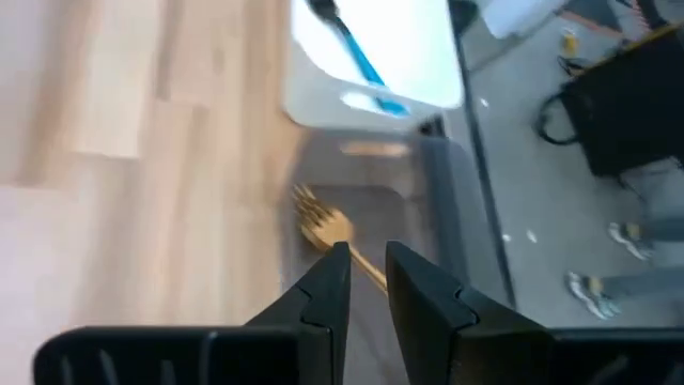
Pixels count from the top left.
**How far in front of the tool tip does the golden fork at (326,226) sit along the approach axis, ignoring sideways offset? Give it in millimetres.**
The golden fork at (326,226) is 126 mm ahead.

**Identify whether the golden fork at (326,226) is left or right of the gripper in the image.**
From what I can see, left.

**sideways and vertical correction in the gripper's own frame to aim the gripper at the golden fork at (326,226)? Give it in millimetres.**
Move 21 mm left and 52 mm down.

